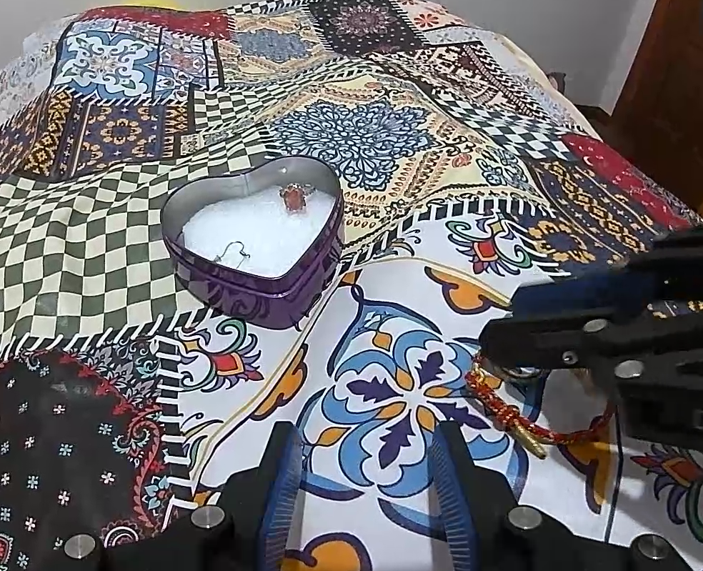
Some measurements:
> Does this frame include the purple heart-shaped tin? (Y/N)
Y
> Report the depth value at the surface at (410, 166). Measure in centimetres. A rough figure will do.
28 cm
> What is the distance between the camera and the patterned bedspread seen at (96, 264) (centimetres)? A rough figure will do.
24 cm
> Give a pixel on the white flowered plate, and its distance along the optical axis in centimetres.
No white flowered plate in view
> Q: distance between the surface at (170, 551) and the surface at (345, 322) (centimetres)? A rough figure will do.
13 cm
